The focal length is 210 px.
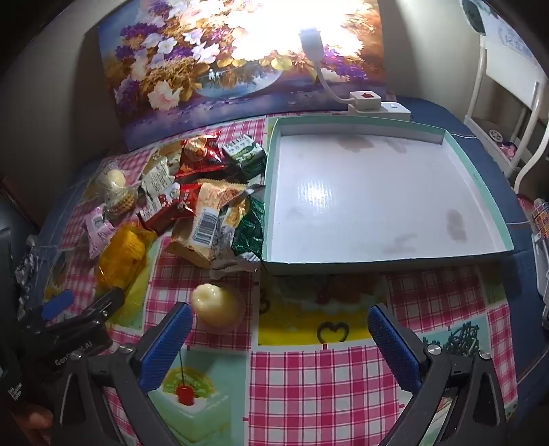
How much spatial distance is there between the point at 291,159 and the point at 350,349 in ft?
0.772

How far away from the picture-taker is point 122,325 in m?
0.182

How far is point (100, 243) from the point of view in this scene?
22.9 cm

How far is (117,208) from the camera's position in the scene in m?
0.252

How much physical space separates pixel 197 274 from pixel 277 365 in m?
0.118

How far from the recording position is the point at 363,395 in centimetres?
12.5

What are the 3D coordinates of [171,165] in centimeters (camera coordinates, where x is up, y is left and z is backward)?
(13.0, 18.5, -31.4)

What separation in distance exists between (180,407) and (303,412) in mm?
111

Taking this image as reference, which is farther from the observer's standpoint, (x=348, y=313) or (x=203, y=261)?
(x=203, y=261)

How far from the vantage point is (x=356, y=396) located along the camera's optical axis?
0.413ft

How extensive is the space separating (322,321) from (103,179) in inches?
16.80

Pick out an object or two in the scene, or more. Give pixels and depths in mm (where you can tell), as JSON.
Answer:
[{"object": "white gooseneck lamp", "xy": [316, 51]}, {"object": "white chair", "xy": [508, 113]}, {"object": "pale wall", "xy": [51, 103]}, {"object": "large flower painting", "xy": [240, 65], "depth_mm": 280}]

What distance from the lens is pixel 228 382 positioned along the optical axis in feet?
0.477

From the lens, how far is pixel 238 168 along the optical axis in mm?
254

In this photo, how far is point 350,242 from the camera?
195 mm

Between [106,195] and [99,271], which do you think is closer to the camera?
[99,271]

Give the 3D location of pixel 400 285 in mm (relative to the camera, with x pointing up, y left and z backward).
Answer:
(-40, -112, -168)

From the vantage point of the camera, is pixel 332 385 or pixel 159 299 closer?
pixel 332 385
